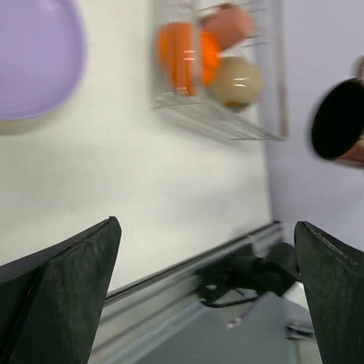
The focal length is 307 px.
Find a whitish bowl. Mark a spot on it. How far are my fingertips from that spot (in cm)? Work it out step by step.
Where the fingertips would meet: pixel (206, 226), depth ~ 14.9 cm
Whitish bowl: pixel (236, 82), depth ~ 56.0 cm
Ahead = object depth - fingertip depth = 56.0 - 14.9 = 41.1 cm
Right of the fingertips ~ 4.0 cm
Down from the fingertips ~ -21.4 cm
Distance = sqrt(ahead**2 + right**2 + down**2) = sqrt(41.1**2 + 4.0**2 + (-21.4)**2) = 46.5 cm
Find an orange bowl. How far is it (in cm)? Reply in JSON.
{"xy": [181, 51], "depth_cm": 44.3}
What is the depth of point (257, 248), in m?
0.730
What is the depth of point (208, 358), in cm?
53.9
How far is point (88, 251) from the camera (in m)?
0.115
